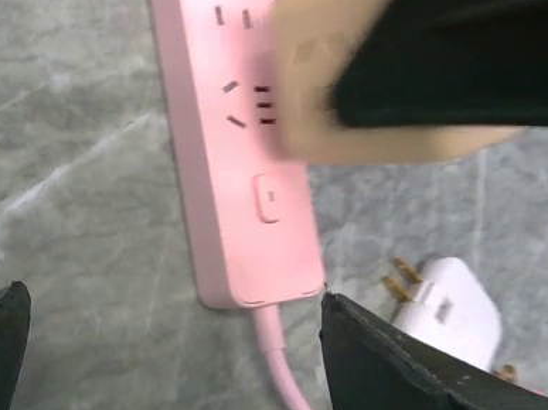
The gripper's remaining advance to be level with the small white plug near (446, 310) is 6 cm.
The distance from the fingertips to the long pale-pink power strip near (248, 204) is 6 cm.
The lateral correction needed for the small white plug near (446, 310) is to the right.
